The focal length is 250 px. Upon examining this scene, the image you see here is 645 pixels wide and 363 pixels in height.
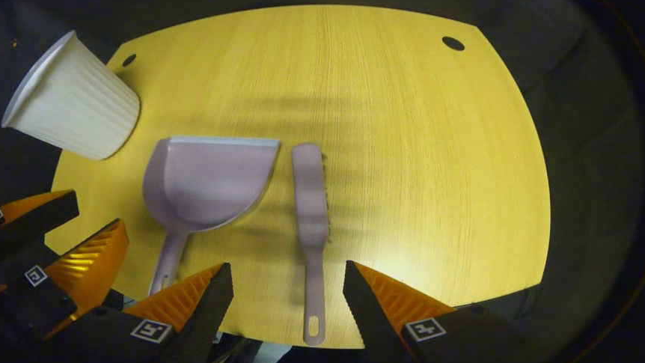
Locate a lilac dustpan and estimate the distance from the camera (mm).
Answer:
[203, 183], 308 mm

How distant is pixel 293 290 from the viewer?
0.273 metres

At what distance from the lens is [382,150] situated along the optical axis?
1.018ft

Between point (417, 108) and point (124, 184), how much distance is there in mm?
487

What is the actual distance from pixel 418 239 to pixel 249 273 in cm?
21.4

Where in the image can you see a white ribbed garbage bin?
(70,99)

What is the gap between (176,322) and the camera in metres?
0.071

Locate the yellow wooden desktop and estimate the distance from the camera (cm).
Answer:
(399, 140), 31.5 cm

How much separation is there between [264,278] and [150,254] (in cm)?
18.5

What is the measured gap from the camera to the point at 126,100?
0.300 m

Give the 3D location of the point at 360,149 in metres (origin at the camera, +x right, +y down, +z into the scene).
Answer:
(0.049, -0.047, 0.312)

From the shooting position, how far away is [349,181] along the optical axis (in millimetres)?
299

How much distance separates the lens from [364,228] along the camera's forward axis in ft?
0.925

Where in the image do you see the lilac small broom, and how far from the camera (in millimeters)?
(312, 215), 268 millimeters

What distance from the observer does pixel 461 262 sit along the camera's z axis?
272 mm

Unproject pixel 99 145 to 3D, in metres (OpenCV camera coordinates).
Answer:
(-0.350, -0.074, 0.269)

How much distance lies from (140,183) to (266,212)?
22.7 centimetres

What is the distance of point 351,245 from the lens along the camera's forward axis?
0.910 ft
